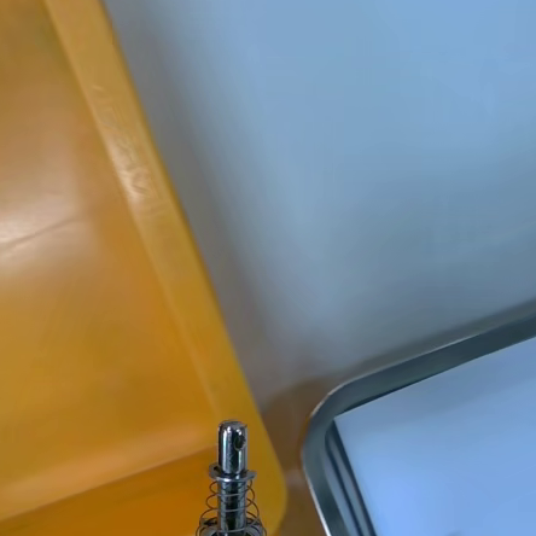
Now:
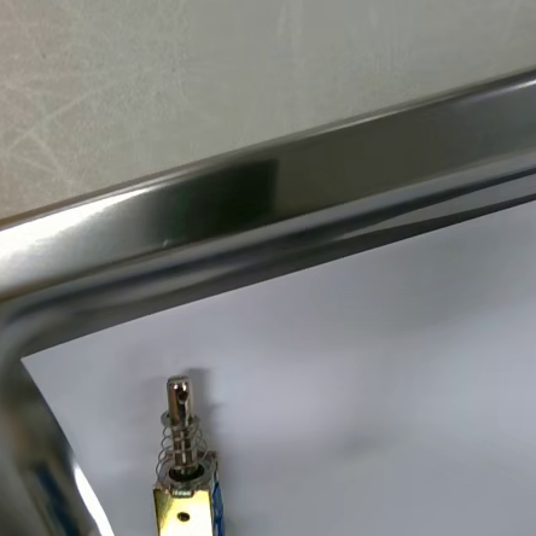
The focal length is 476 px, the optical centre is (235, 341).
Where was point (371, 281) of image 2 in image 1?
[474, 371]
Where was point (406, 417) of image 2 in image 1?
[494, 428]
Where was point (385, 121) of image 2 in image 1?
[487, 331]
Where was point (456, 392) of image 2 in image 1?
[516, 415]
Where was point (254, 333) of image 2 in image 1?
[426, 398]
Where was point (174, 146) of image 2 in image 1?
[392, 327]
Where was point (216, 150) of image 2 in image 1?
[409, 327]
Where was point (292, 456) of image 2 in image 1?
[444, 451]
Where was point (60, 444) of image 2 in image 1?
[343, 455]
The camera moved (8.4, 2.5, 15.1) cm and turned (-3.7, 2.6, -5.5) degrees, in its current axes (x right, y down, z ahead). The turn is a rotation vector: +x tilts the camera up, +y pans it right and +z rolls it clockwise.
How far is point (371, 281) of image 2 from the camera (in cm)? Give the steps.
Match in image 1: (474, 371)
Lens distortion: small
Without the rotation = (474, 371) rotated by (3.7, -2.6, 5.5) degrees = (444, 361)
Parallax in y = 361 - 281 = 80 px
Pixels from centre = 361 - 341 = 20 px
Depth = (focal length · move down - pixels from centre · move ahead) / parallax = (476 · 2.5 - 20 · 15.1) / 80 = (1190 - 302) / 80 = 888 / 80 = 11.1 cm
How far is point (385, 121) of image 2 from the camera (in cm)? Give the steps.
Match in image 1: (487, 331)
Lens distortion: small
Without the rotation = (487, 331) rotated by (3.7, -2.6, 5.5) degrees = (462, 324)
Parallax in y = 324 - 121 = 203 px
Pixels from centre = 324 - 341 = -17 px
Depth = (focal length · move down - pixels from centre · move ahead) / parallax = (476 · 2.5 - (-17) · 15.1) / 203 = (1190 - (-256.7)) / 203 = 1446.7 / 203 = 7.1 cm
